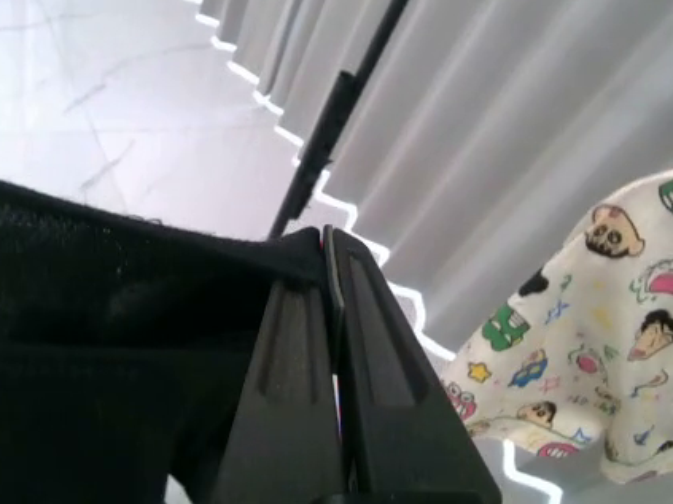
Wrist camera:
- Is point x=129, y=135 less than 2 feet away from where the picture was taken?
- No.
- Is point x=583, y=493 less than 1.7 feet away from where the picture was taken?
- No.
- Is point x=229, y=217 less than 10 feet away from where the picture was taken?
- Yes.
- Is point x=530, y=153 less than 3 feet away from where the picture was taken?
- No.
- Is point x=414, y=58 less than 2 feet away from where the picture was taken?
- No.
- Is point x=368, y=140 less than 12 feet away from where the picture was taken?
- Yes.
- Camera distance of point x=627, y=348?
- 1.6 feet.
- What's the distance between point x=627, y=348 and point x=583, y=493?
- 3.2 feet.
